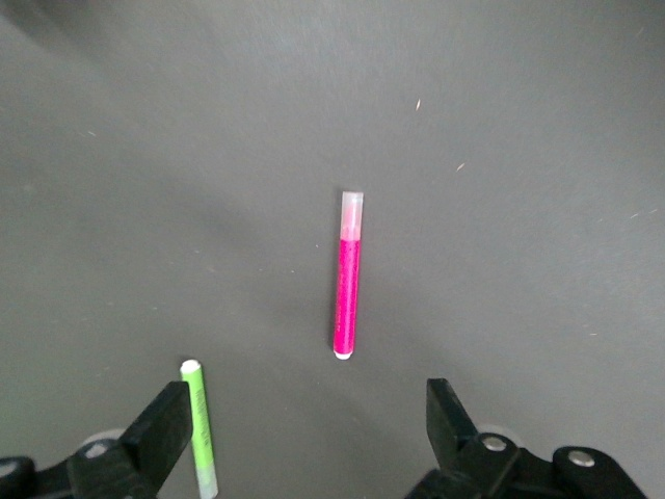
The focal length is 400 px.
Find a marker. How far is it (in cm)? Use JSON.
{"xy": [351, 200], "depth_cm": 30.0}
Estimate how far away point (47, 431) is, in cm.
36.3
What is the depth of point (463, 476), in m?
0.09
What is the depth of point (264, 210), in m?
0.31
